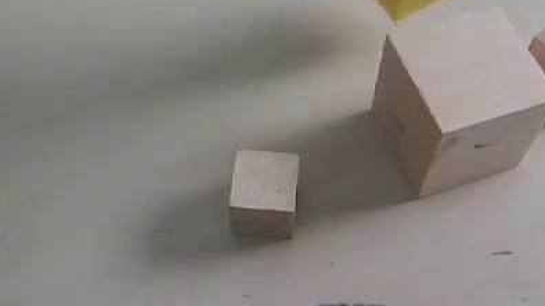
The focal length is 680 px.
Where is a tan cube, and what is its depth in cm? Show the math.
Position in the image: (465, 101)
Edges: (389, 132), (532, 59)
Apparent size = √((532 - 389)² + (132 - 59)²) = 161 px
Actual size ≈ 10.1 cm
Depth = focal length × actual size / apparent size = 680 × 10.1 / 161 = 42.7 cm
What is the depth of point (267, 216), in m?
0.401
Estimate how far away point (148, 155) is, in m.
0.449
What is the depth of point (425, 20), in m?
0.534
